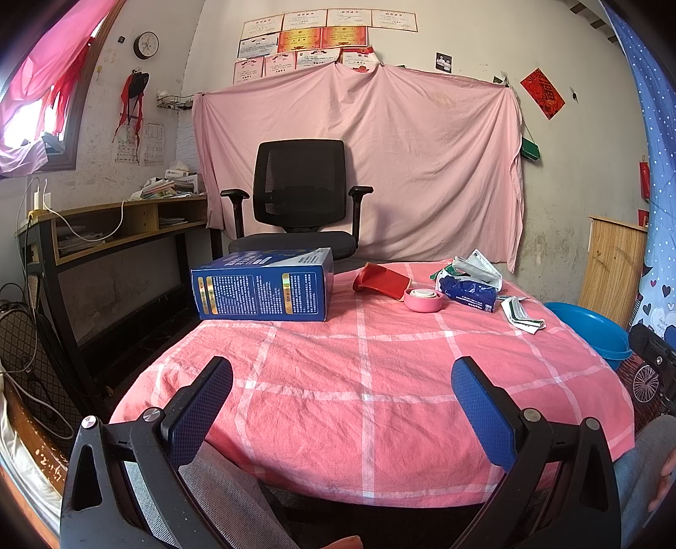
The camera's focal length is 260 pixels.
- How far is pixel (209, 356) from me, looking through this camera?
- around 246 mm
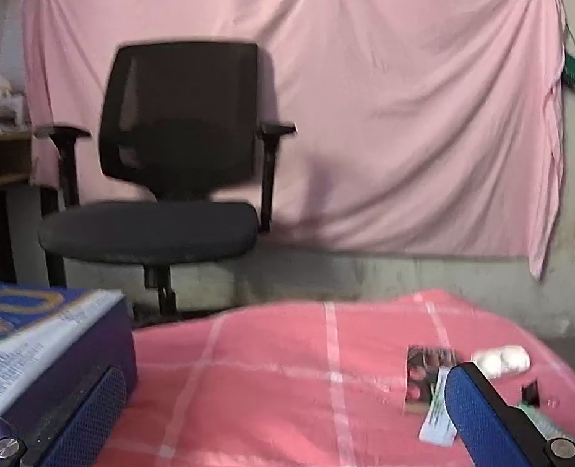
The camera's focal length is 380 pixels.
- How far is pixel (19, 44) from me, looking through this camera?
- around 1092 mm
